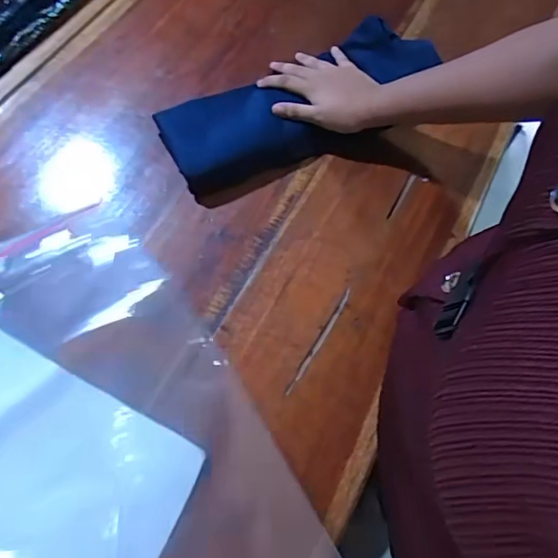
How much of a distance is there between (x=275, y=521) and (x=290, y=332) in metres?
0.174

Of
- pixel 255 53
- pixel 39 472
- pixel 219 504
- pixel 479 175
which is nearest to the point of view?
pixel 219 504

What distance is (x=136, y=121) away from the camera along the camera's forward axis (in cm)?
62.3

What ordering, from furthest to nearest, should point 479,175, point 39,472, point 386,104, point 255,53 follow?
point 255,53, point 479,175, point 386,104, point 39,472

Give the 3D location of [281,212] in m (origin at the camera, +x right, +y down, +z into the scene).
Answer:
(0.005, -0.079, 0.570)

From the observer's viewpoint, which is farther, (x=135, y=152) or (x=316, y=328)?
(x=135, y=152)

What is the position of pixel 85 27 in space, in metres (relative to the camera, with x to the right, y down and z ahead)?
(-0.265, -0.349, 0.682)

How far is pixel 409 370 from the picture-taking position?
365mm

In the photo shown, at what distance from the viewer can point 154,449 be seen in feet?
1.584

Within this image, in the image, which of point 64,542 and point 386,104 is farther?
point 386,104

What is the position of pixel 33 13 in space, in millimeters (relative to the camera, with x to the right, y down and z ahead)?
(-323, -355, 659)

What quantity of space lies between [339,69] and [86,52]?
1.107 ft

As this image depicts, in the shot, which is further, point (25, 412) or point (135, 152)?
point (135, 152)

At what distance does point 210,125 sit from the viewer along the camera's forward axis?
57.2 centimetres

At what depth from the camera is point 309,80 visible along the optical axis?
1.933 feet

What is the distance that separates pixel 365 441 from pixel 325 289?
15.1 cm

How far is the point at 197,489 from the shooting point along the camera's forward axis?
0.465 meters

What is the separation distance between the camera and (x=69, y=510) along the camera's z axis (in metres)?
0.455

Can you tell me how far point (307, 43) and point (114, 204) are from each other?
0.432 meters

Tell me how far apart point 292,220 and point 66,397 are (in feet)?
0.909

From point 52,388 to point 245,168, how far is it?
0.955 ft

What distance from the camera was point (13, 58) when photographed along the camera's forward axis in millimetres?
634

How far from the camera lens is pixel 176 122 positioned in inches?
22.93
